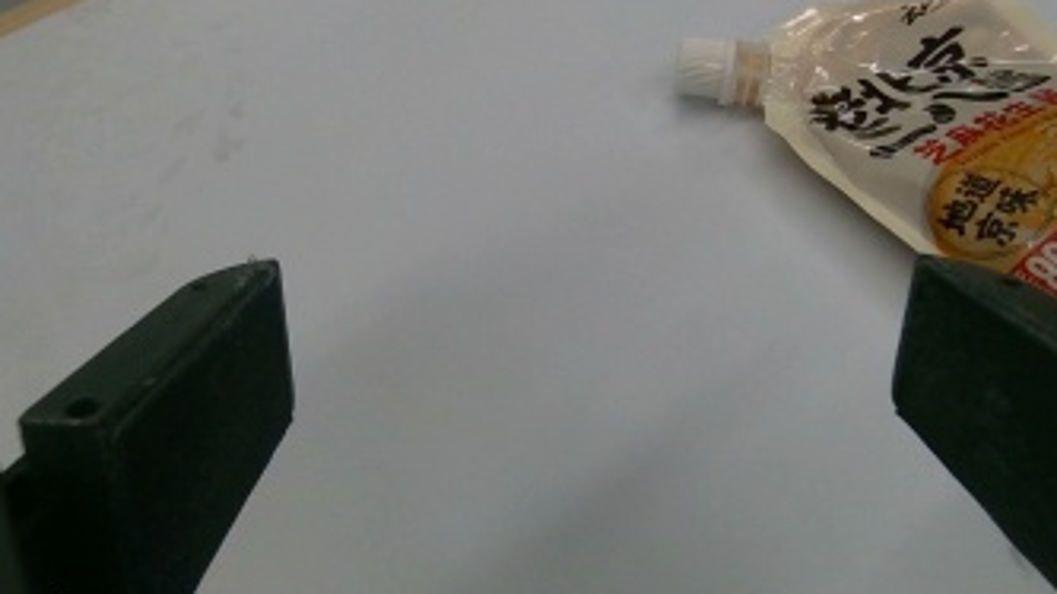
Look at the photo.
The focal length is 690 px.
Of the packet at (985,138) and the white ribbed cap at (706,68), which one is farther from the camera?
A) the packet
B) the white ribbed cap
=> B)
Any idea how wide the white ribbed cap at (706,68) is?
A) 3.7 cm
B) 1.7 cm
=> B)
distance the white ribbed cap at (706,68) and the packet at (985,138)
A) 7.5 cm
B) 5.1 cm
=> A)
